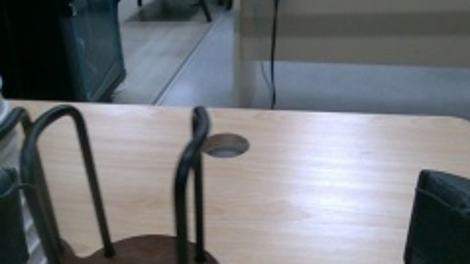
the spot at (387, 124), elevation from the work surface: 0 millimeters
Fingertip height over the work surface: 155 millimeters
